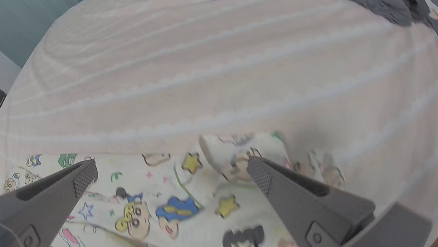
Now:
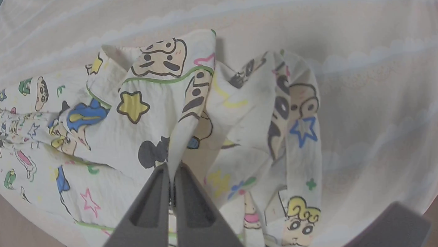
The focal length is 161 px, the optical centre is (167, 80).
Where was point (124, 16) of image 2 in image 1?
[178, 111]
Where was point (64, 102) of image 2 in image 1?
[120, 189]
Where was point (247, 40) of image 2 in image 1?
[289, 139]
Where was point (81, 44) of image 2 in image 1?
[134, 132]
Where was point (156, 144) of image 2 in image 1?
[235, 233]
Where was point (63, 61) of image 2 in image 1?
[114, 145]
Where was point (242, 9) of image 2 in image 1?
[283, 110]
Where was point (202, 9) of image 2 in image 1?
[250, 111]
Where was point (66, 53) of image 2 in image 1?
[117, 137]
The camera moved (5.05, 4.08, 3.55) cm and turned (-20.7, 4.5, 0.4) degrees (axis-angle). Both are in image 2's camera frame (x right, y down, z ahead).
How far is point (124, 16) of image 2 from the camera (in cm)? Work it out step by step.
Match in image 1: (178, 111)
Lens distortion: too large to triangulate
Depth by eye ≈ 19.0 cm
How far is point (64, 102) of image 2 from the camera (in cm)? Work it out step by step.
Match in image 1: (120, 189)
Lens distortion: too large to triangulate
Depth by eye ≈ 18.6 cm
